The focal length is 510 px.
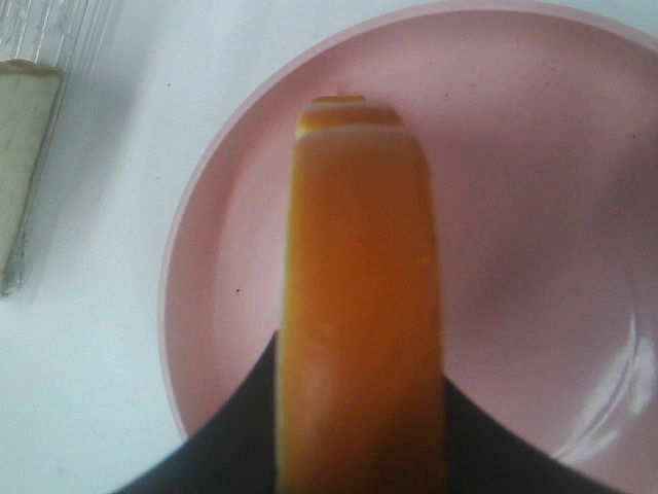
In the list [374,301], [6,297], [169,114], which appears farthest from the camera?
[6,297]

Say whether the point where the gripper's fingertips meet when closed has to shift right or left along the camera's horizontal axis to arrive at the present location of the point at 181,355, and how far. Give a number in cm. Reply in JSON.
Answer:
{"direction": "left", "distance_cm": 5.5}

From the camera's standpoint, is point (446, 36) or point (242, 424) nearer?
point (242, 424)

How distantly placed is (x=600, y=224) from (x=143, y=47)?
0.189m

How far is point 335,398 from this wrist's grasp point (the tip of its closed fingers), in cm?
6.1

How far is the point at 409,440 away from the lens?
0.061 m

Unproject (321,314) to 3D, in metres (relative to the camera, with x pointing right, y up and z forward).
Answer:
(-0.001, -0.010, 0.062)

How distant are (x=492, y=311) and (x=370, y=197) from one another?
0.434 ft

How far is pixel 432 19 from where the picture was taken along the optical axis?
16.3 centimetres

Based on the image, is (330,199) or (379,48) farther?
(379,48)

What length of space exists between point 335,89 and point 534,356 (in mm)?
117

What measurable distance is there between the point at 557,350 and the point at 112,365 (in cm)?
18.5

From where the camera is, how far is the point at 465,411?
0.081 m

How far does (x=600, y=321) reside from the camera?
0.173 m

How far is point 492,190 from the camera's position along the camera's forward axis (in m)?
0.181

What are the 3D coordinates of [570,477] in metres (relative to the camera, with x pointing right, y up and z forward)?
(0.029, -0.030, 0.062)

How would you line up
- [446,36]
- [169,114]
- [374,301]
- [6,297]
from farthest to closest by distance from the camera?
[6,297], [169,114], [446,36], [374,301]

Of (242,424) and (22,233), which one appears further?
(22,233)

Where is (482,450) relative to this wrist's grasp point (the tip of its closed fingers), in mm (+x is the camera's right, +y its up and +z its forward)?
(20, 2, -51)

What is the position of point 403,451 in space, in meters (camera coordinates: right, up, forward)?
(0.009, -0.026, 0.061)

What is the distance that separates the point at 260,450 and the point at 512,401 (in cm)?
14.0

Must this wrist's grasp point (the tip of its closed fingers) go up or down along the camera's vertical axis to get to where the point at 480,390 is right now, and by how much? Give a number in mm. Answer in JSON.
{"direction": "down", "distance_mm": 27}

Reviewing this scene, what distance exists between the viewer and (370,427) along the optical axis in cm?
6.0

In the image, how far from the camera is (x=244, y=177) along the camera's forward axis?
19.4 cm

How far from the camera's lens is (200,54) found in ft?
0.693

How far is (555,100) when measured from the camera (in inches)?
6.75
